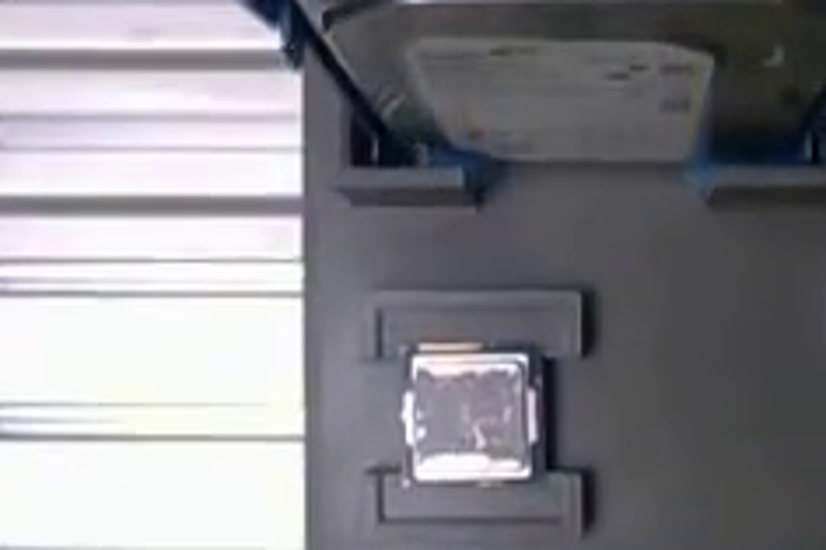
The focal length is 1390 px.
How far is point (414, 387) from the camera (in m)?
0.356
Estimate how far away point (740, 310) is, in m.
0.367
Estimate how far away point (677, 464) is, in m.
0.367
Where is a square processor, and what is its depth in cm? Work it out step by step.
Location: (474, 401)
Opposite edges: (404, 416), (537, 416)
Span in the image = 537 - 404 = 133 px
Physical span ≈ 3.4 cm
Depth = focal length * physical span / span in the image = 1390 * 3.4 / 133 = 35.5 cm
